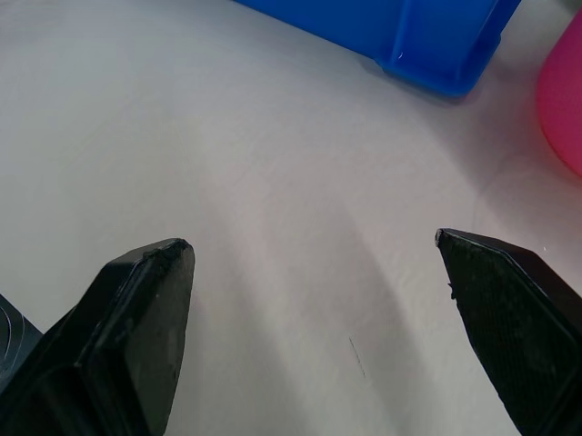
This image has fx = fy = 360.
How far does point (192, 135) lie from the point of view of this shot? Answer in inches.
Answer:
about 7.0 inches
Can you estimate how far point (426, 71) is from point (446, 193)? Answer in inches.
Answer:
about 2.7 inches
What's the depth to point (426, 71)? Answer in inches.
Answer:
about 7.3 inches
Which is at a greater distance from the camera, point (170, 214) or point (372, 371)?
Answer:
point (170, 214)
how far is it point (372, 371) to point (365, 396)
Answer in inches.
Answer:
about 0.4 inches
